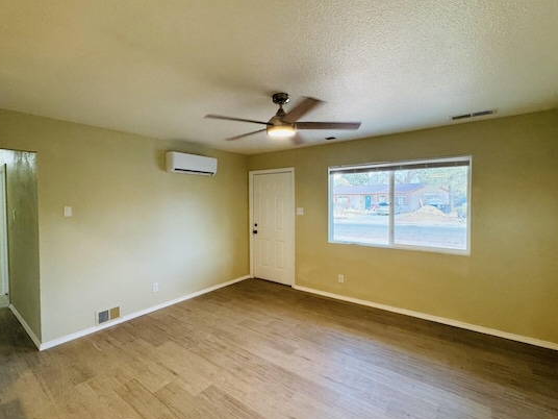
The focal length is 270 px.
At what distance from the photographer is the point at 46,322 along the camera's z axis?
2.71 m

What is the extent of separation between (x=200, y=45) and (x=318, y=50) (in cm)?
69

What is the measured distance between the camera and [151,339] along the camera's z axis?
9.59 ft

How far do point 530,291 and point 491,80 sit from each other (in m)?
2.24

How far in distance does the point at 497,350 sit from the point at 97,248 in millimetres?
4428

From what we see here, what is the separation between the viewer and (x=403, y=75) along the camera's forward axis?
1975mm

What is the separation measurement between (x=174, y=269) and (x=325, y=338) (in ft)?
7.69

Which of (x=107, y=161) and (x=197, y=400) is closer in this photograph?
(x=197, y=400)

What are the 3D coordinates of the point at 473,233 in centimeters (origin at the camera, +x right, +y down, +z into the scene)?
(219, 28, 319)

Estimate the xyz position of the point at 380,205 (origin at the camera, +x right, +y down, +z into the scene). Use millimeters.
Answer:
(1409, -55, 3868)

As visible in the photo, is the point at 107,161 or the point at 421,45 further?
the point at 107,161

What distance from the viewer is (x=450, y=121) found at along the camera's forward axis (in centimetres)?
314

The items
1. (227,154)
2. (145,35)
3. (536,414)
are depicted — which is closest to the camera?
(145,35)

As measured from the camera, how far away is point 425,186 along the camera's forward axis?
3.53 m

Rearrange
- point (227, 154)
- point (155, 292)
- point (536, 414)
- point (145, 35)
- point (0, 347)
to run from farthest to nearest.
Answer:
point (227, 154)
point (155, 292)
point (0, 347)
point (536, 414)
point (145, 35)

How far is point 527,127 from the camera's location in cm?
290

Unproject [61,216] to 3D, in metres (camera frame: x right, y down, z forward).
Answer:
(-2.36, 0.07, 2.82)

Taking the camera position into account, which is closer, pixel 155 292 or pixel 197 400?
pixel 197 400

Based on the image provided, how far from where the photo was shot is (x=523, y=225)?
2950 mm

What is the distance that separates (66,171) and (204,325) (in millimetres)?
2351

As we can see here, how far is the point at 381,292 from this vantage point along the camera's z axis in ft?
12.5

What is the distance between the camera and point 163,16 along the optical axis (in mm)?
1264

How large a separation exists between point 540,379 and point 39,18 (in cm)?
423
